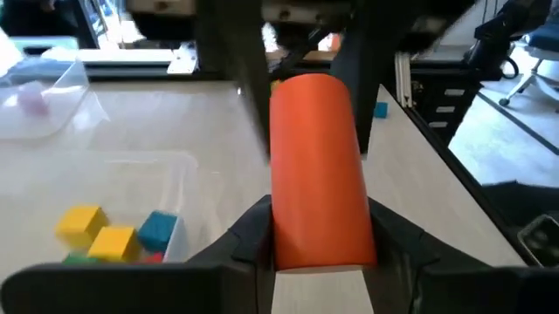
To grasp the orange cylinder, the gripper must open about 3 centimeters.
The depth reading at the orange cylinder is 8 centimeters.
